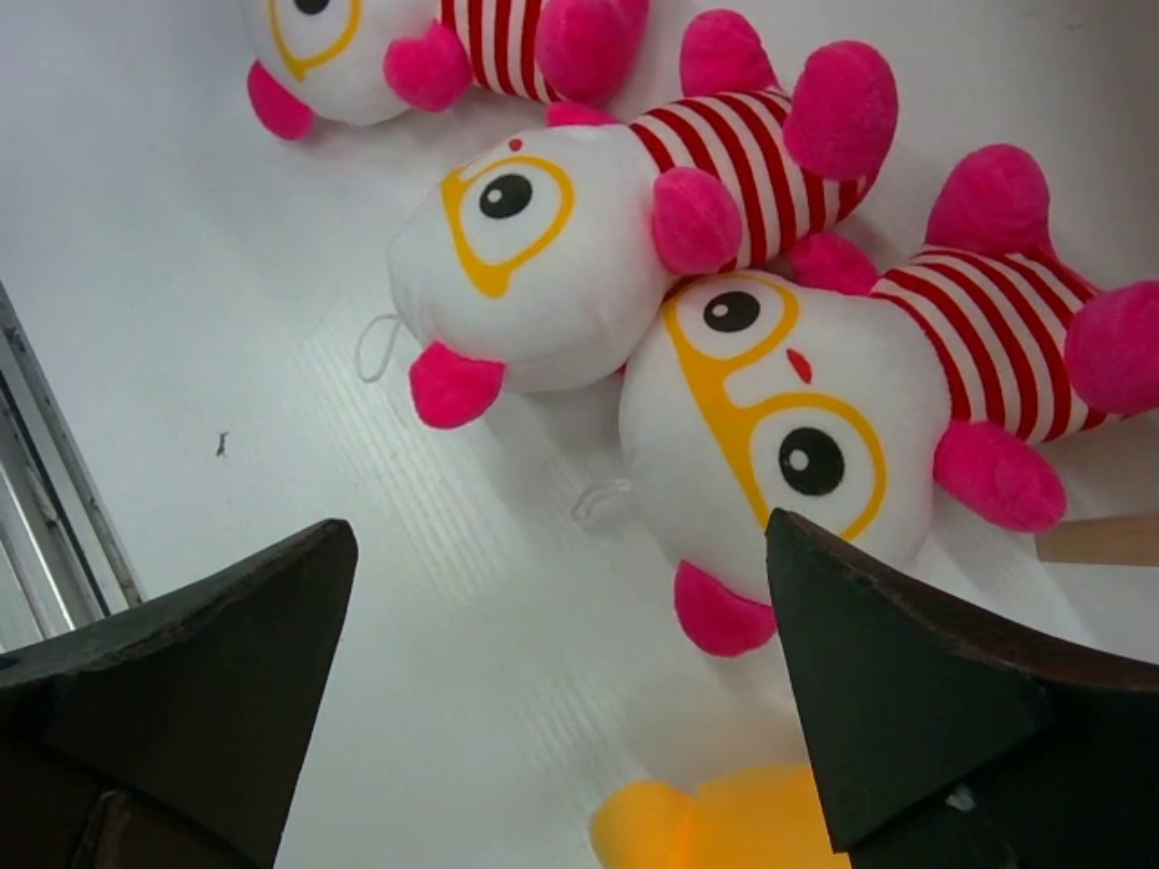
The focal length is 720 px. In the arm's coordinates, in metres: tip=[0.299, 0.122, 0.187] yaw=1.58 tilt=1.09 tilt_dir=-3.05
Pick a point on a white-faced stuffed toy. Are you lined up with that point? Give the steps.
White-faced stuffed toy: pixel (352, 62)
Going straight down, the gripper lands at: (635, 563)
Gap right in the image: about -0.112 m
Gap up in the image: about 0.215 m
Image right, in the arm's axes = (cos(yaw), sin(yaw)) = (cos(1.58), sin(1.58)) = (-0.009, 1.000)
Image up, in the arm's axes = (-sin(yaw), cos(yaw)) = (-1.000, -0.009)
Move = gap right * image right + gap up * image up = -0.112 * (-0.009, 1.000) + 0.215 * (-1.000, -0.009) = (-0.214, -0.114) m
Goal = tip + move = (0.299, 0.122) + (-0.214, -0.114) = (0.085, 0.008) m
Distance to move = sqrt((-0.214)^2 + (-0.114)^2) = 0.242 m
Lined up (within 0.02 m)? 0.242 >= 0.02, so no
